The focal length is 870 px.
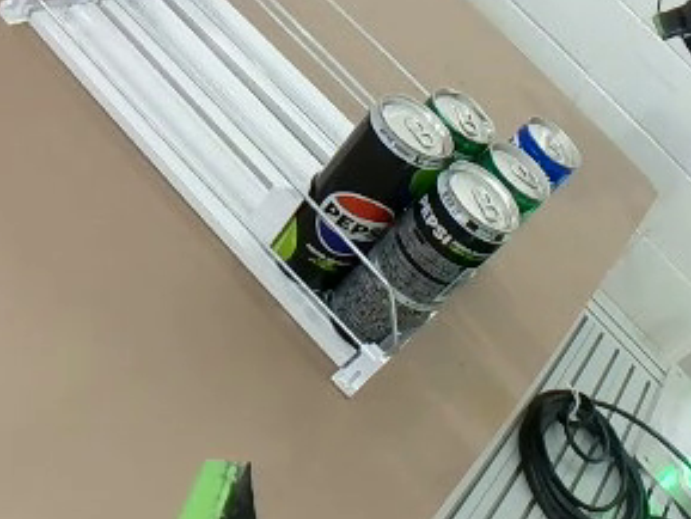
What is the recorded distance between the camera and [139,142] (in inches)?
22.90

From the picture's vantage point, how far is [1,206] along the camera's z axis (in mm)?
485

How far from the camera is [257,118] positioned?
0.675 m

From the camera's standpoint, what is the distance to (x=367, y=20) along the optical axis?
91.5 centimetres

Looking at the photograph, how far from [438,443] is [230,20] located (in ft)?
1.348

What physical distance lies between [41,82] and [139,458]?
0.280 metres

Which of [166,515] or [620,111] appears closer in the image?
[166,515]

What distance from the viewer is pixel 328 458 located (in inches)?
20.09

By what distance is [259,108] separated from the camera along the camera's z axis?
2.254 ft

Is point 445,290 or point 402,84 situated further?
point 402,84

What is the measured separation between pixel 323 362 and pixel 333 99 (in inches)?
11.77

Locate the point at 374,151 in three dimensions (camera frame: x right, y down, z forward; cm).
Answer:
(1.7, -6.2, 49.9)

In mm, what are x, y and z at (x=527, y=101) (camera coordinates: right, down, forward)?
(221, -191, 1026)

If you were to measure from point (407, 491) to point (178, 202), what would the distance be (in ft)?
0.793

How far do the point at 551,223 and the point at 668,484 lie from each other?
0.341 meters

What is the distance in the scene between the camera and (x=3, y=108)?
53.2 cm

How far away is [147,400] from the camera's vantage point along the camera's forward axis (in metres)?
0.463

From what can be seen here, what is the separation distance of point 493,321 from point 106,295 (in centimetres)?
33.0

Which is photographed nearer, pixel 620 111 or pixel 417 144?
pixel 417 144

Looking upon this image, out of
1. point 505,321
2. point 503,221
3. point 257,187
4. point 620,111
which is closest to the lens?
point 503,221

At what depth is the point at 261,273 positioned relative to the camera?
1.867 feet

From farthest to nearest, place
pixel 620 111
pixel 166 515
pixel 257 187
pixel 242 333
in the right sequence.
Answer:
pixel 620 111 → pixel 257 187 → pixel 242 333 → pixel 166 515

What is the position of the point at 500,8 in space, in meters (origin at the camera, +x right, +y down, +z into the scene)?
(0.381, -0.612, 2.033)
